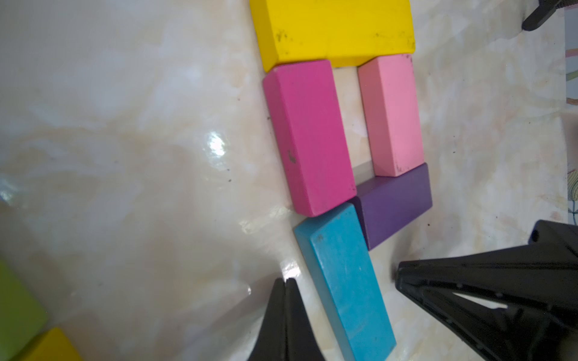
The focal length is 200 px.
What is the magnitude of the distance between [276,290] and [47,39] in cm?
10.8

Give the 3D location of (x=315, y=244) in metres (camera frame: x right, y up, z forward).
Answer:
(0.013, -0.028, 0.088)

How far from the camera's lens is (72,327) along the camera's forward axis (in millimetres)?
64

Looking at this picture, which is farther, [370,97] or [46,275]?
[370,97]

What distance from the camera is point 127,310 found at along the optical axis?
2.77 inches

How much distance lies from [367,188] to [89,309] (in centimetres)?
12.1

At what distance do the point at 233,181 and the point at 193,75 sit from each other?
0.135 feet

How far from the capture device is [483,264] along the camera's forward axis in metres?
0.111

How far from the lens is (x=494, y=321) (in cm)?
11.8

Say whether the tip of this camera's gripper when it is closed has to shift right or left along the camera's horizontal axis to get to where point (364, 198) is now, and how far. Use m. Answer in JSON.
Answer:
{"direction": "right", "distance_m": 0.039}

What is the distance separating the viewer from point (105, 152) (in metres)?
0.066

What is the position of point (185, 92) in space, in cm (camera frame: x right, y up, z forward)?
(-3.8, 2.9, 7.6)

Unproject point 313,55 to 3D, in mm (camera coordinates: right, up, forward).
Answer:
(11, 47, 83)

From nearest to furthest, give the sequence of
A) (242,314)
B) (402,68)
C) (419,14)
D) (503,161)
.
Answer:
1. (242,314)
2. (402,68)
3. (419,14)
4. (503,161)

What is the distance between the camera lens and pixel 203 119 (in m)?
0.079

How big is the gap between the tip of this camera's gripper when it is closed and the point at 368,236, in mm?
47

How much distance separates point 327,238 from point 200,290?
0.056m

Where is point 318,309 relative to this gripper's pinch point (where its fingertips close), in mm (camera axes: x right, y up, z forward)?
(17, -17, 14)

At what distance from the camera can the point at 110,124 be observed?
0.217 ft

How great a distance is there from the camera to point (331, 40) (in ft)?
0.285

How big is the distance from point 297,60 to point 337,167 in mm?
46

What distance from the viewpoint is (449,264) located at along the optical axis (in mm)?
117

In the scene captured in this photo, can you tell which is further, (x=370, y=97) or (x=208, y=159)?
(x=370, y=97)

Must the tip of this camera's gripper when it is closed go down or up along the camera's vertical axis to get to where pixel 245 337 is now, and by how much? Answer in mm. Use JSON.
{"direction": "down", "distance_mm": 17}

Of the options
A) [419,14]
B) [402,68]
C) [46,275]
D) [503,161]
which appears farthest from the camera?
[503,161]

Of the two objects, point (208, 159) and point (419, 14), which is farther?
point (419, 14)

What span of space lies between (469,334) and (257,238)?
5.20 inches
